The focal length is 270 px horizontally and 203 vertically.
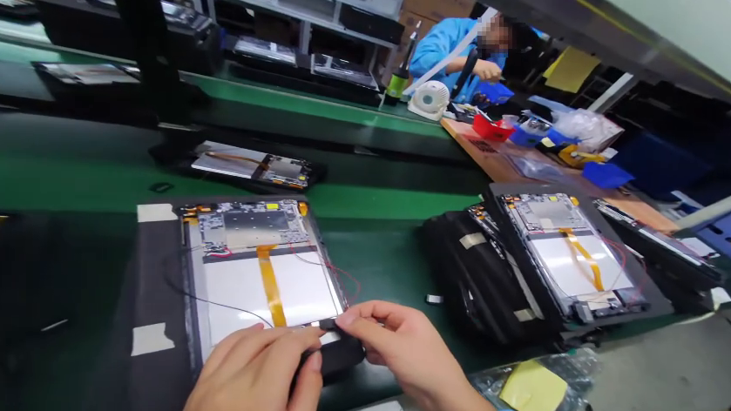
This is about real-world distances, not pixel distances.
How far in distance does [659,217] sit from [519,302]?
989 mm

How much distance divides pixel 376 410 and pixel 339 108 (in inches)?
38.40

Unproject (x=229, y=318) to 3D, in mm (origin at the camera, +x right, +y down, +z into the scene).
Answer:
(-497, 546, 988)

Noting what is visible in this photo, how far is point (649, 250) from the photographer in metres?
0.340

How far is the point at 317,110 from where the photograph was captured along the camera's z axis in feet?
2.829

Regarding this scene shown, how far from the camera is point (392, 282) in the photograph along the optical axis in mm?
426

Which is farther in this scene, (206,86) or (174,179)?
(206,86)

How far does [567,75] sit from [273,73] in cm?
97.5

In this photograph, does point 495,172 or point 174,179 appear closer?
point 174,179

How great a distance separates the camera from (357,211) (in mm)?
550

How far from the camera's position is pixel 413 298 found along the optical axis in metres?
0.395

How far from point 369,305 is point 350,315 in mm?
27

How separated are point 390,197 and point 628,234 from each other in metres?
0.412

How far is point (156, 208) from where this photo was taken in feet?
0.919

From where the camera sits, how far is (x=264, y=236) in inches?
11.04

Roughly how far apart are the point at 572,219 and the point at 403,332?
287 millimetres

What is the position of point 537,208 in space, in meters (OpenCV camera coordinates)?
(0.220, 0.005, 0.326)

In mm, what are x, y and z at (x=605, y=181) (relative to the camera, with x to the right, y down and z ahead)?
(852, -117, 896)

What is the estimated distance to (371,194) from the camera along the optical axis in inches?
22.70

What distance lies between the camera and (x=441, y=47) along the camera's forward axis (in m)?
1.240
